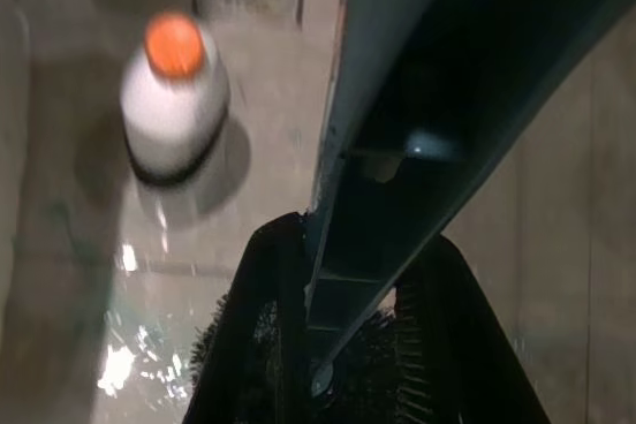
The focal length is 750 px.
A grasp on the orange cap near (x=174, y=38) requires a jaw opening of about 0.03 m.
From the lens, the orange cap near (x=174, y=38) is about 0.40 m away.
